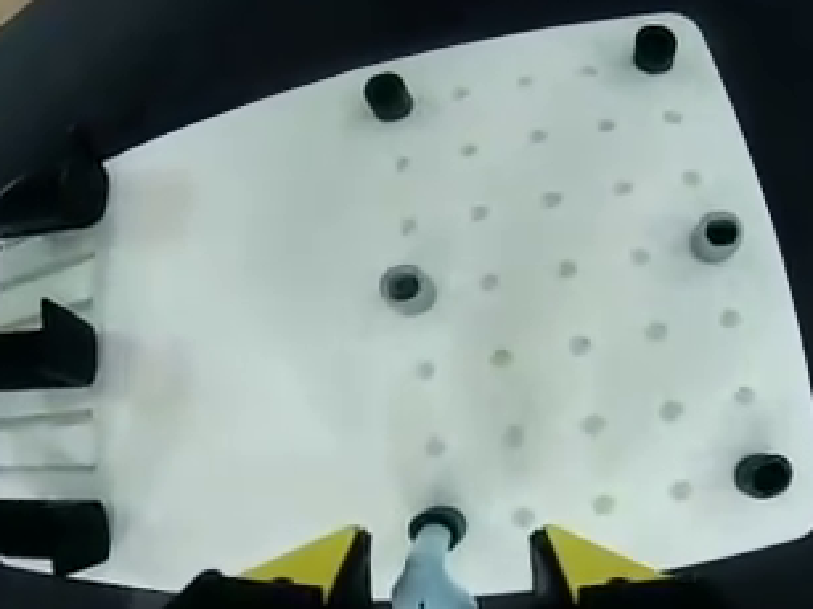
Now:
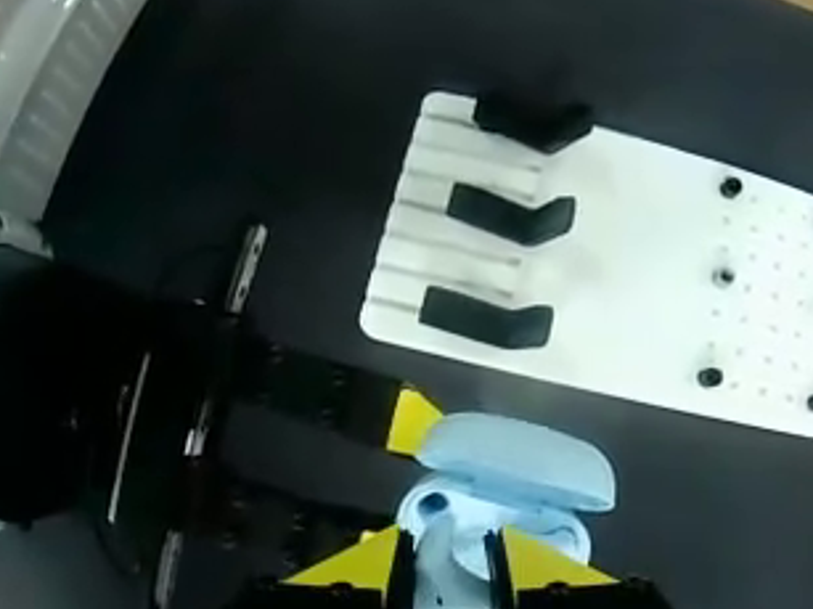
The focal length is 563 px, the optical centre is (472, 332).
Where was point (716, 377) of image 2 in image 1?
[464, 520]
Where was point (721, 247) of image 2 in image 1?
[404, 223]
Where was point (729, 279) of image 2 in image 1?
[416, 289]
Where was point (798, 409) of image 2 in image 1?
[719, 508]
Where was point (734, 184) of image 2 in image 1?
[392, 87]
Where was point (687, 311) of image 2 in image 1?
[359, 392]
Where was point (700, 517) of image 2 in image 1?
out of view
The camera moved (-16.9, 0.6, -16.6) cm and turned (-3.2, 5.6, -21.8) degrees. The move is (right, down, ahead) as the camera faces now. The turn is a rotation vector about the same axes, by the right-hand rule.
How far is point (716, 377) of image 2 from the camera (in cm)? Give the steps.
Match in image 1: (464, 520)
Lens distortion: too large to triangulate
Depth ≈ 29.7 cm
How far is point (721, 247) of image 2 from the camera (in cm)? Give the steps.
Match in image 1: (404, 223)
Lens distortion: too large to triangulate
Depth ≈ 31.4 cm
